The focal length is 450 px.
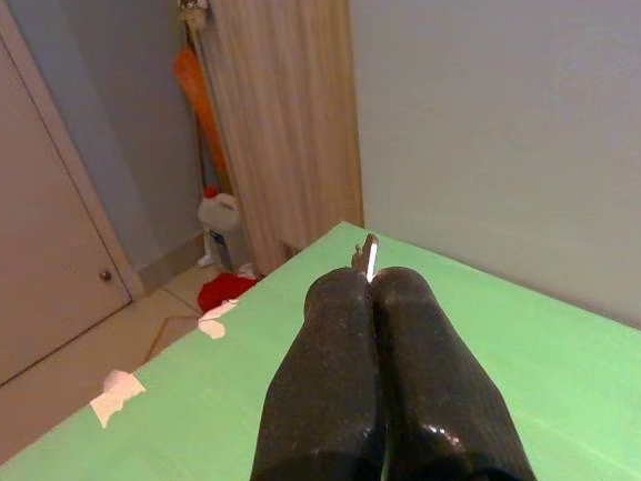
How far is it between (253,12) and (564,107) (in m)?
0.592

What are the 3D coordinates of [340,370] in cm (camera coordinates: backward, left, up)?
(-6.3, -0.3, -1.8)

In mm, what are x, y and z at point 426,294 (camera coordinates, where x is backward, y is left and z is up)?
(-78, -18, -10)

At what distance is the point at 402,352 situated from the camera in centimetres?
6.5

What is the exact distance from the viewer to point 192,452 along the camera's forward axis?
0.378 meters

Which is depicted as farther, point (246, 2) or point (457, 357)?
point (246, 2)

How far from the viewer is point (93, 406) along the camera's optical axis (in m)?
0.432

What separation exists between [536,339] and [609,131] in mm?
199

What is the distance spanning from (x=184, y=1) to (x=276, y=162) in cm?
34.1

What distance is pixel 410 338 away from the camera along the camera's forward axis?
67 millimetres

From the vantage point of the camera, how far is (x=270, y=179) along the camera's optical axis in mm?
967

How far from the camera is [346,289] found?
8.1 cm

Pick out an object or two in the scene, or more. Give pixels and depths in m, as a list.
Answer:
- small silver key (368, 254): 0.109 m

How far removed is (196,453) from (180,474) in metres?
0.020

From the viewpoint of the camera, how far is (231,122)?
96.3 cm

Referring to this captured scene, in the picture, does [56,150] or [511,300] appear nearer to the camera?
[511,300]

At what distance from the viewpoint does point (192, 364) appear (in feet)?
1.503

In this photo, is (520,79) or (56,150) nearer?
(520,79)
